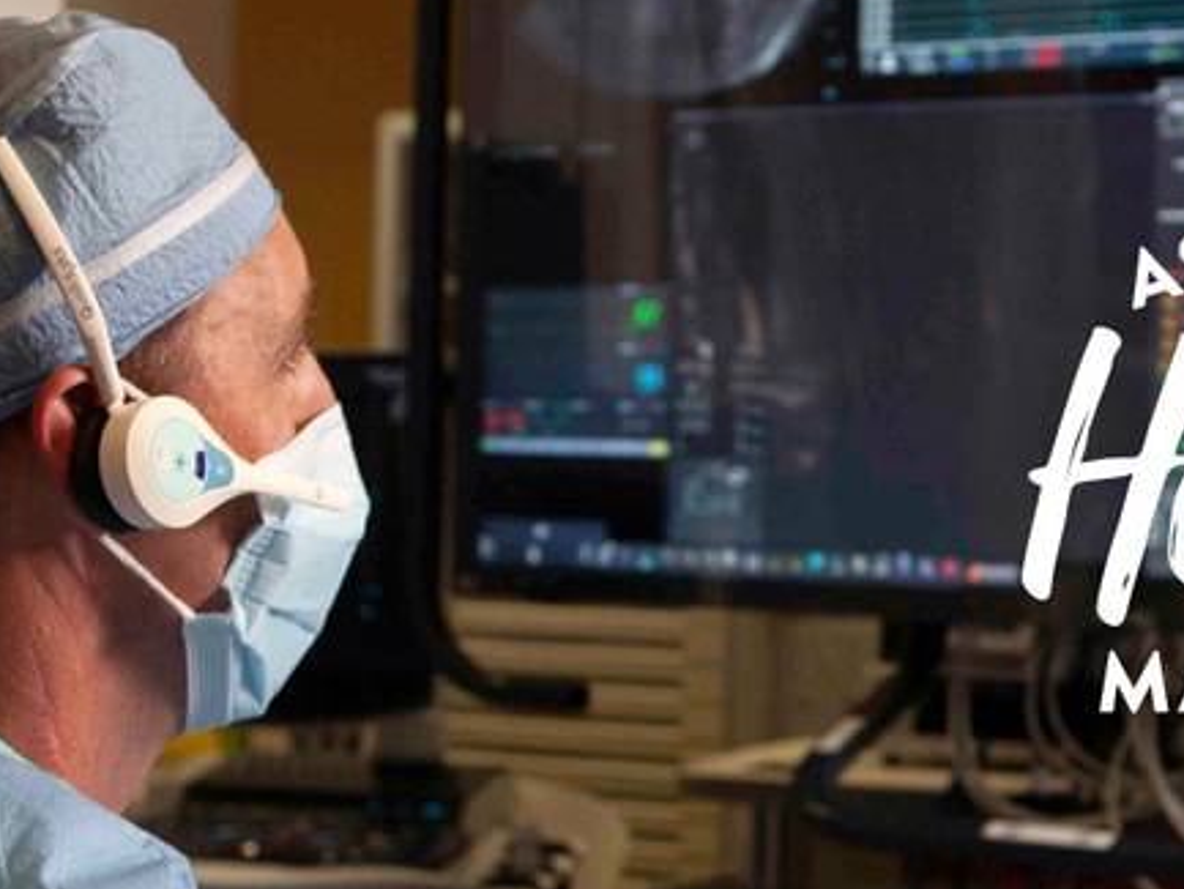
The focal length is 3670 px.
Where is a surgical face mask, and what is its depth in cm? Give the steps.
Location: (269, 584)
Opposite edges: (192, 728), (345, 419)
Size in the image = sqrt((345 - 192)^2 + (728 - 419)^2) = 345 px
True size ≈ 15.5 cm
Distance from the camera = focal length * true size / size in the image = 3670 * 15.5 / 345 = 164.9 cm
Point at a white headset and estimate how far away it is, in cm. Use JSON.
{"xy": [127, 419], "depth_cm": 149.8}
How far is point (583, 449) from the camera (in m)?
2.284
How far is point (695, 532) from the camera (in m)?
2.251
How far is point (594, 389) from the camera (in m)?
2.283
